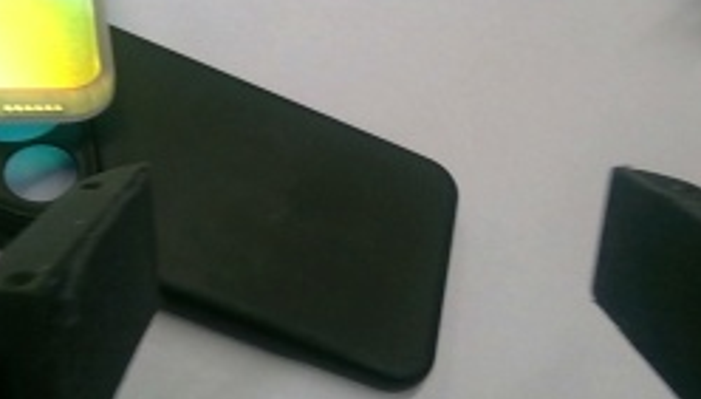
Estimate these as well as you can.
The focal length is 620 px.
[INFO] viewer distance to the point at 72,168: 15.6 centimetres
[INFO] camera proximity the point at 219,117 vs the point at 462,185: the point at 219,117
[INFO] the point at 165,108 distance from the point at 219,117: 1.6 centimetres
[INFO] the point at 301,210 → the point at 72,168 length: 6.3 centimetres
